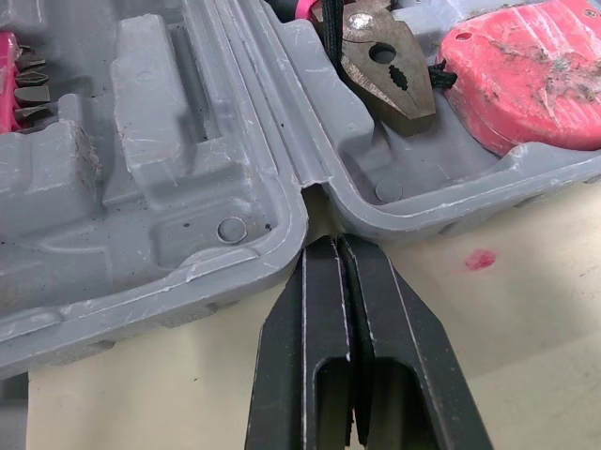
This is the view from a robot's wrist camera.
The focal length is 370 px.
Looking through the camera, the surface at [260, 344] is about 2.5 inches away.
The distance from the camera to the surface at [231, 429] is 3.4 inches.
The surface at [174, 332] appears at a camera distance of 3.8 inches.
